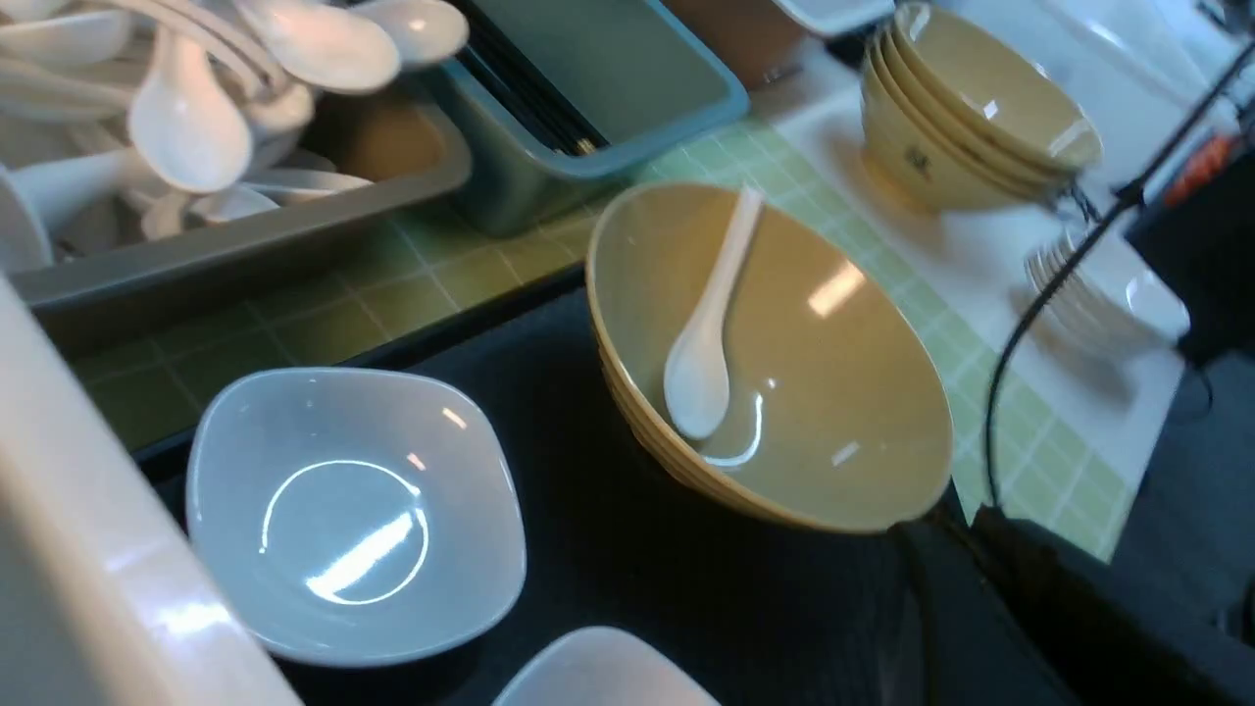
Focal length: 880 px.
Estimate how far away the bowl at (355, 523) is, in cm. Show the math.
Physical size ≈ 12.6 cm
Edges: (188, 517), (520, 517)
Apparent size = 520 − 188 = 332 px
Distance from the camera = focal length × physical size / apparent size = 880 × 12.6 / 332 = 33.4 cm
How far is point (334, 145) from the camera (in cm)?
44.9
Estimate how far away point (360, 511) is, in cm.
36.6
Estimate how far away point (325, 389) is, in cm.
37.2
